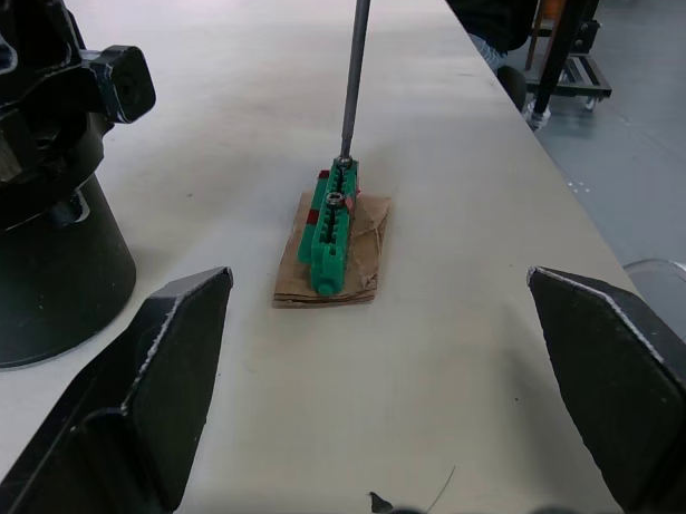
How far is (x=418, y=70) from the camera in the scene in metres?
0.243

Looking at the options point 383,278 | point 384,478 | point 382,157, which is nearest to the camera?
point 384,478

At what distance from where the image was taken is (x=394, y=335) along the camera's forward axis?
108mm

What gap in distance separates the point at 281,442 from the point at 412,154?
0.121 m

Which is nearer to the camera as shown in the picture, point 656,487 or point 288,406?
point 656,487

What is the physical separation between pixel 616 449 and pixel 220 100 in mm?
203

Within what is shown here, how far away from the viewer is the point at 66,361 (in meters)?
0.104

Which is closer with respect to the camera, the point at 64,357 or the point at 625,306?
the point at 625,306

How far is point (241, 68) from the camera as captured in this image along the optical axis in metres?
0.243

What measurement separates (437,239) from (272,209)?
5.4 cm

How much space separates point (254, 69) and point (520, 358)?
209 mm

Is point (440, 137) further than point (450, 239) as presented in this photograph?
Yes

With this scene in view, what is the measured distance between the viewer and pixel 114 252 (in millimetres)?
113

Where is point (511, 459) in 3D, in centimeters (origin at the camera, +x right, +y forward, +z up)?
(3.2, 8.5, -3.9)

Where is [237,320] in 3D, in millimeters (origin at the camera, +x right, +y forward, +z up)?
(-26, 112, -16)

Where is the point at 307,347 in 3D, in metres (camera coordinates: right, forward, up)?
(-0.008, 0.106, -0.021)

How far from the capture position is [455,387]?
0.319 ft

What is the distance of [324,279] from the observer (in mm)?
114

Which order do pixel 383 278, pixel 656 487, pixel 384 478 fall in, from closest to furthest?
pixel 656 487 < pixel 384 478 < pixel 383 278

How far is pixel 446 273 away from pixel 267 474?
0.069 m

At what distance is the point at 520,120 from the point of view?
0.193 m

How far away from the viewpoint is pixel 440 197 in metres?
0.150
